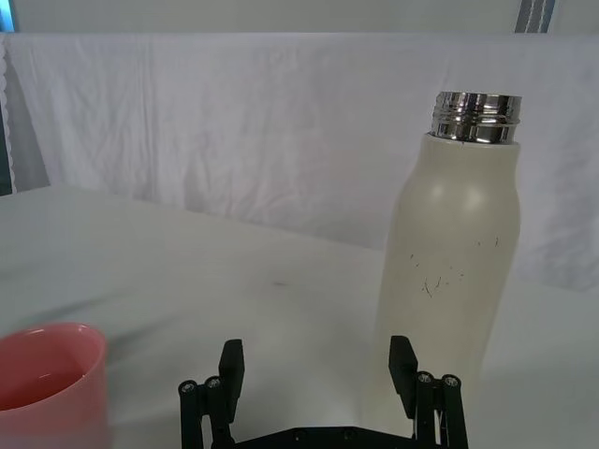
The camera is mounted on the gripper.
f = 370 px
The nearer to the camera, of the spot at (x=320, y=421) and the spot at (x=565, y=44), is the spot at (x=320, y=421).
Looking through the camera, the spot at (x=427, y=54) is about 50.7cm away.
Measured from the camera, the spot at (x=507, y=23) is 62.5cm away.
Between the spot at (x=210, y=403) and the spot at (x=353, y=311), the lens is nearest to the spot at (x=210, y=403).
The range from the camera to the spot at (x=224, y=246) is 55.3cm.
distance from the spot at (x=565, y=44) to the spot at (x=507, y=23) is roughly 21.5cm
